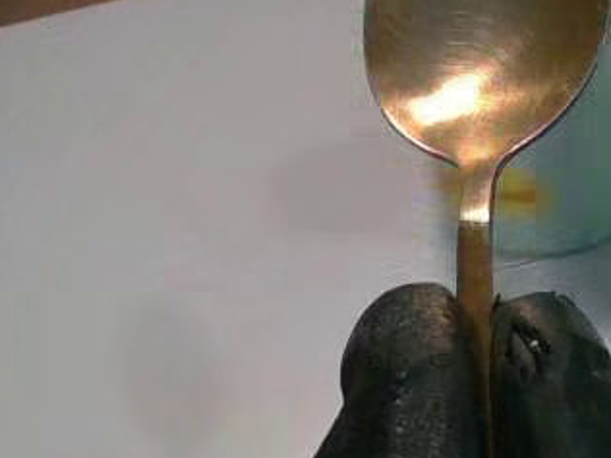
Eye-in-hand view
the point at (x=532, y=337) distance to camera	8 cm
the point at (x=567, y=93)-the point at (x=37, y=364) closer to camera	The point at (x=567, y=93)
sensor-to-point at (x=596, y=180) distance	24 cm
